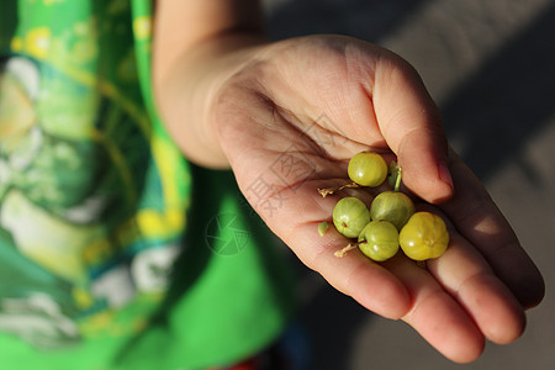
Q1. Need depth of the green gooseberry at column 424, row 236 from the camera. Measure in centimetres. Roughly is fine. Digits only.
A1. 24

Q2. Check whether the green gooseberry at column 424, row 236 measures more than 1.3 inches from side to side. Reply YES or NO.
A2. NO

